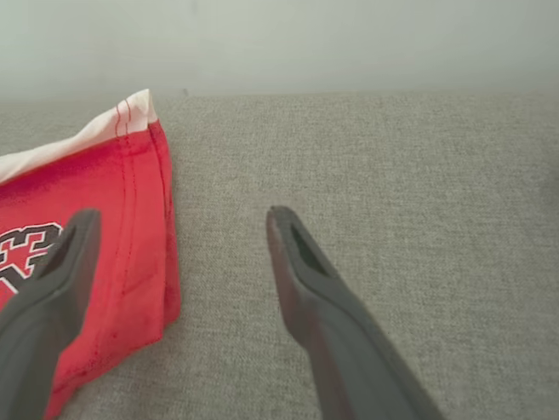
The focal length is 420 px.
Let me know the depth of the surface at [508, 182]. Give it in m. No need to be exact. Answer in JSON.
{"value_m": 0.19}

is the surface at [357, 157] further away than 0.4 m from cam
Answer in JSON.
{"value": false}

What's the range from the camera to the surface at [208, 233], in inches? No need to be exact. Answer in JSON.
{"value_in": 7}

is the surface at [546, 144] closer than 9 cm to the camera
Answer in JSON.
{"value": false}

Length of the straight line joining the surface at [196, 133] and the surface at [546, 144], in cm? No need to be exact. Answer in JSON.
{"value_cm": 16}

